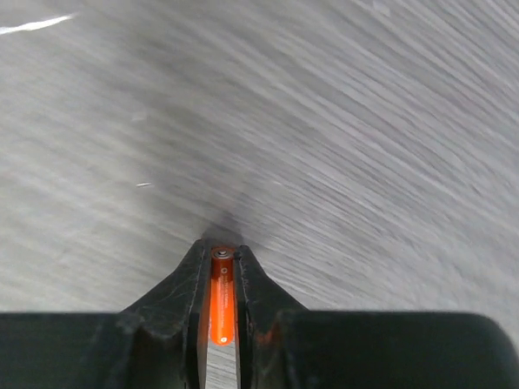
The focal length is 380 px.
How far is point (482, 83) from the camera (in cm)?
13.6
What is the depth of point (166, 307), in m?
0.08
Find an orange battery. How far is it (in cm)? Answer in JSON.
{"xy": [221, 278], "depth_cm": 14.1}
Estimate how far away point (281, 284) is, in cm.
16.1
